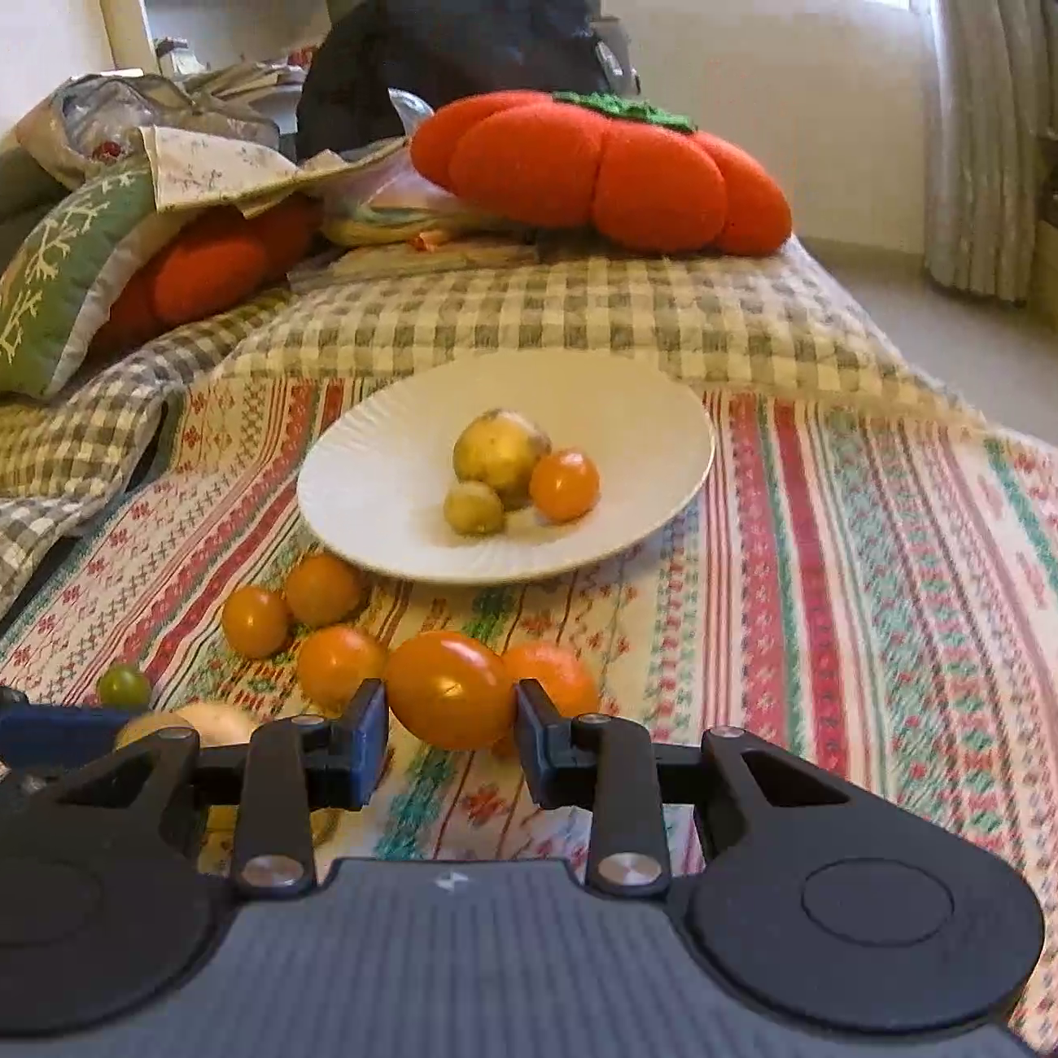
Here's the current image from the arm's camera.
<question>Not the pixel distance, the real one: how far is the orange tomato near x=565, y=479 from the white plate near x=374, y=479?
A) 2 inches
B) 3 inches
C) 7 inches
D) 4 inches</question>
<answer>D</answer>
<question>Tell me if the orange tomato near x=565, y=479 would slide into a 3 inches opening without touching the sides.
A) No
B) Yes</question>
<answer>B</answer>
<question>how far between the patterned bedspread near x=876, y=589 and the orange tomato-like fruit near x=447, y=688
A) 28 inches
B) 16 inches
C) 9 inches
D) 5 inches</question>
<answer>C</answer>
